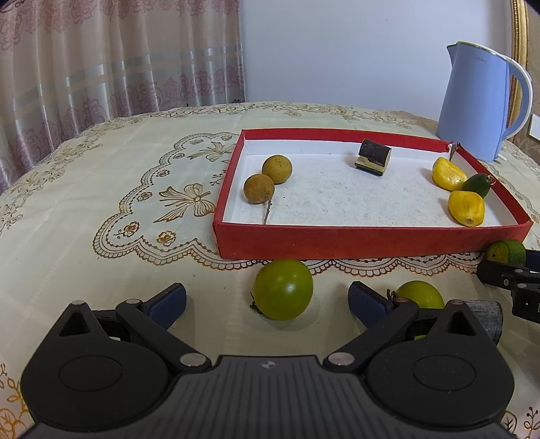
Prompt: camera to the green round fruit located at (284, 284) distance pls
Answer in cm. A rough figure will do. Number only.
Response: 13

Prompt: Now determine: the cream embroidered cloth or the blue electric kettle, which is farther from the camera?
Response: blue electric kettle

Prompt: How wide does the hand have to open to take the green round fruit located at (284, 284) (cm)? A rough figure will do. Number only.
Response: 3

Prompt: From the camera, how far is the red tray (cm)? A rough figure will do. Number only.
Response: 22

